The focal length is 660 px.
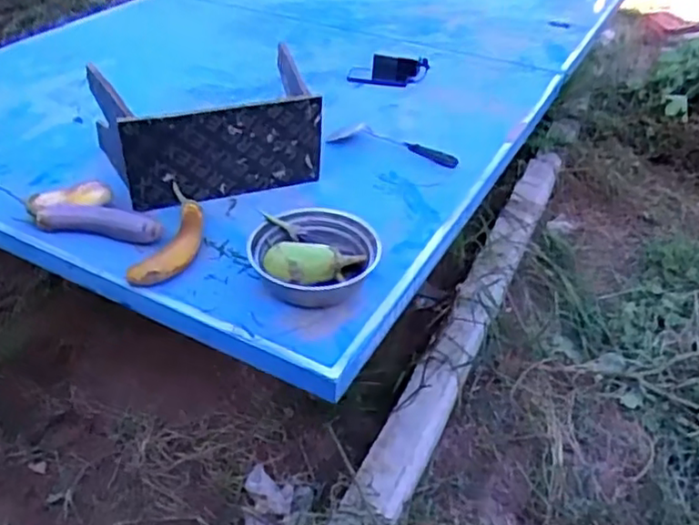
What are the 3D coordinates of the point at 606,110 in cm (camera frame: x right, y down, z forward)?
(98.4, -58.2, 260.4)

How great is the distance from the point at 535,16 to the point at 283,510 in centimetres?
160.7

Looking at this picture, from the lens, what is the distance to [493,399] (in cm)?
164.2

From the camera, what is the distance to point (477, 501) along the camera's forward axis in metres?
1.43

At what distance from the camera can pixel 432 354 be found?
162.1cm

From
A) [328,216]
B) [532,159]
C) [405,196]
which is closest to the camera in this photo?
[328,216]

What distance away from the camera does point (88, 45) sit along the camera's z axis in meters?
1.63

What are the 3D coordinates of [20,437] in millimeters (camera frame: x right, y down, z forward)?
(-753, 401, 1473)

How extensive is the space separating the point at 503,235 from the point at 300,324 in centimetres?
105.9

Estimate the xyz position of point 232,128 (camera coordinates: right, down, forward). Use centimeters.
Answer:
(-21.3, -24.5, 119.6)

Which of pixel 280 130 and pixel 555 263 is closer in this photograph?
pixel 280 130

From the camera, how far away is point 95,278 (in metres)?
1.11

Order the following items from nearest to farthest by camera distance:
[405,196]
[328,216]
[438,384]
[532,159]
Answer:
[328,216] → [405,196] → [438,384] → [532,159]

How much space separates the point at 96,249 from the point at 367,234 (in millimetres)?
476

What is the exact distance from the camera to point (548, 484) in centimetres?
142.8

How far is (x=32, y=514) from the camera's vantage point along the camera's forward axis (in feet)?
4.42

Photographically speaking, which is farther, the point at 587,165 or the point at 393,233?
the point at 587,165

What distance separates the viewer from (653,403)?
1619 millimetres

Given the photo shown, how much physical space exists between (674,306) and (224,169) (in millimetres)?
1297

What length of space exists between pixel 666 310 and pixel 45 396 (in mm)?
1619

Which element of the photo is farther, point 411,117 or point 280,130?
point 411,117

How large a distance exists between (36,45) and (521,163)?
1603 mm

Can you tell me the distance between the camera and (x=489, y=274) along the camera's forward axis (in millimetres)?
1734
